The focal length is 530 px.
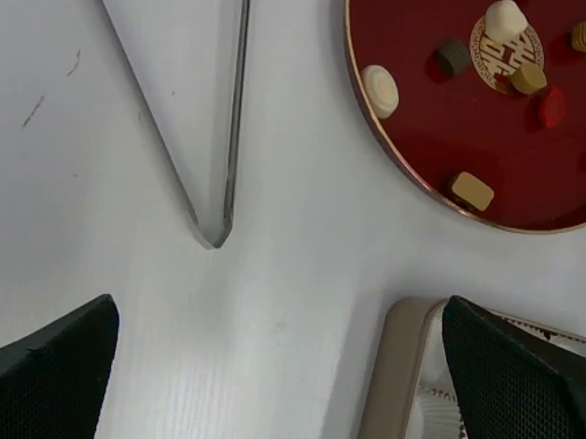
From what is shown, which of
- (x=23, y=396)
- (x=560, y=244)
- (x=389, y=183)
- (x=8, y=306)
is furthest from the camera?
(x=560, y=244)

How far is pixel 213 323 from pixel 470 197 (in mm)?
206

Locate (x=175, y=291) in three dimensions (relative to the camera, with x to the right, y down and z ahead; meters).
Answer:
(-0.076, 0.047, 0.345)

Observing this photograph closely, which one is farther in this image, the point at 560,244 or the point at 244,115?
the point at 560,244

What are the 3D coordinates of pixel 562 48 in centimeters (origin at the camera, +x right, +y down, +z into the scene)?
(22.8, -14.5, 45.6)

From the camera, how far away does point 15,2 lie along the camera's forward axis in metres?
0.342

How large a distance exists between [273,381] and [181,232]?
0.117 metres

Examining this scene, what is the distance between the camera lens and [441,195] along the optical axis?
1.240ft

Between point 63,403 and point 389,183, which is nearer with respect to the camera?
point 63,403

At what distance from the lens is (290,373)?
358 mm

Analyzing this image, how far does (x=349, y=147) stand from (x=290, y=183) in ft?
0.175

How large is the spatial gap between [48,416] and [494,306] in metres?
0.369

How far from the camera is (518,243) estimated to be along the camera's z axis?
0.423m

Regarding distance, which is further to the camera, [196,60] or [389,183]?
[389,183]

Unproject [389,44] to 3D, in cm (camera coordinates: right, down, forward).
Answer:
(7.3, -13.2, 40.9)

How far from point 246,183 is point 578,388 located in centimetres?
29.7

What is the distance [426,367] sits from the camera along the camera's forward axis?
1.214ft

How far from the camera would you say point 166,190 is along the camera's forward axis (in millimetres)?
352

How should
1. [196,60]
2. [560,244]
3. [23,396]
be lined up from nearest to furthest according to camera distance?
[23,396] < [196,60] < [560,244]

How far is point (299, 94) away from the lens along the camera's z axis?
38.7 cm

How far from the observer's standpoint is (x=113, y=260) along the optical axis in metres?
0.336

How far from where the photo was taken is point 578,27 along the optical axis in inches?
17.61

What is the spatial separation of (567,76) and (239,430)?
0.389 m
